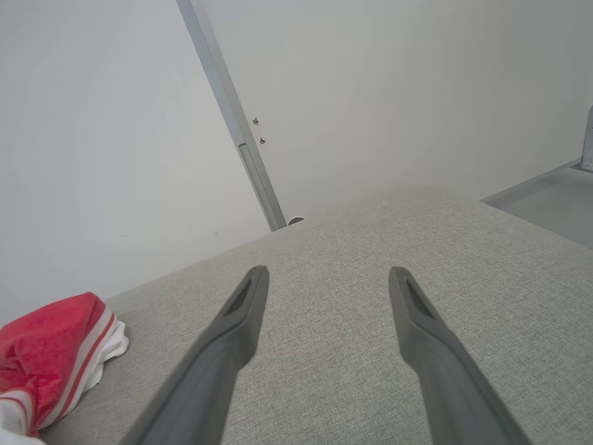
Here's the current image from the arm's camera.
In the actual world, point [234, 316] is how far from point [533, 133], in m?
Looks like 0.970m.
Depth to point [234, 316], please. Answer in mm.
The camera is 85mm from point [234, 316].
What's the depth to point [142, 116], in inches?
Somewhere near 19.9in.
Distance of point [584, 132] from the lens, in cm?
The depth is 80.4cm.
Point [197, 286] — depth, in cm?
35.2cm from the camera.
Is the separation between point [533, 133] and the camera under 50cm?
no
